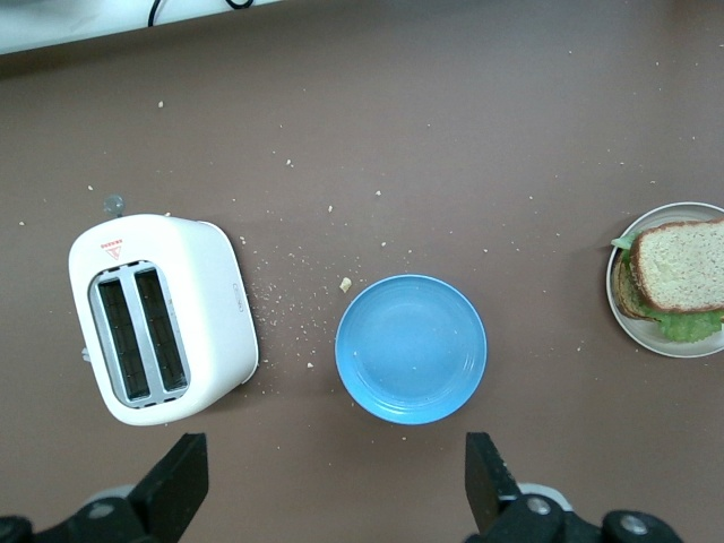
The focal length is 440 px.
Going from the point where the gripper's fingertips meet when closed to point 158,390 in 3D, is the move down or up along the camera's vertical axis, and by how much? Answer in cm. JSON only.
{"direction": "down", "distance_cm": 5.7}

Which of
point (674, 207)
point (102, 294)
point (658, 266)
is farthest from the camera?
point (674, 207)

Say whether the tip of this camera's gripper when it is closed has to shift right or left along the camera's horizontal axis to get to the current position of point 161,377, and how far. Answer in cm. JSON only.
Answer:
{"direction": "left", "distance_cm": 20.3}

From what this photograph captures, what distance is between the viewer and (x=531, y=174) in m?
0.58

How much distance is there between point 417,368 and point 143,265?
14.12 inches

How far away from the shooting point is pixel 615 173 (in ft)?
1.89

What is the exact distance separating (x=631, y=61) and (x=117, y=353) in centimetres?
71.8

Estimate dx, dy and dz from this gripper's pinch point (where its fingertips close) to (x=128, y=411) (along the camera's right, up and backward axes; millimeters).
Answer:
(-236, -78, -288)

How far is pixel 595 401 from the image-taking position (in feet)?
1.92

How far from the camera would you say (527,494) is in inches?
4.36

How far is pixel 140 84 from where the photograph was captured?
1.995 feet

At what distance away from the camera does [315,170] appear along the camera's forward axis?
0.60m

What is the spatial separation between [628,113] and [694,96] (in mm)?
84

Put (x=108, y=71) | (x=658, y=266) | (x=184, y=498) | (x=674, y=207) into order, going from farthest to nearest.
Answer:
(x=108, y=71) → (x=674, y=207) → (x=658, y=266) → (x=184, y=498)

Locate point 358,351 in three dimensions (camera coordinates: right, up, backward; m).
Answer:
(-0.010, -0.101, -0.594)

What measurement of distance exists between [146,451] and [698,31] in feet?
3.08

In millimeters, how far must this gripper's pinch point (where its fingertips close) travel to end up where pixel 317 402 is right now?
460

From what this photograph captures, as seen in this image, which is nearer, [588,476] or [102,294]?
[102,294]

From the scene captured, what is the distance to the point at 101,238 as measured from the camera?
44.9 cm

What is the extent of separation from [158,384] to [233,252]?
20.3 cm

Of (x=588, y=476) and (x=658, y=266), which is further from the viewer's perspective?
(x=588, y=476)

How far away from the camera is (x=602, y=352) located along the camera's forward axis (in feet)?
1.91

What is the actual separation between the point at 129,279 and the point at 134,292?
0.01 meters

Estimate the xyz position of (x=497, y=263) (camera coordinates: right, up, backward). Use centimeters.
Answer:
(17.6, 1.8, -58.7)

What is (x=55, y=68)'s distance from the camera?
0.61 m

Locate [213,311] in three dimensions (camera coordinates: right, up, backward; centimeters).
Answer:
(-16.8, -3.9, -48.1)

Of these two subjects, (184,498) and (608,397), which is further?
(608,397)
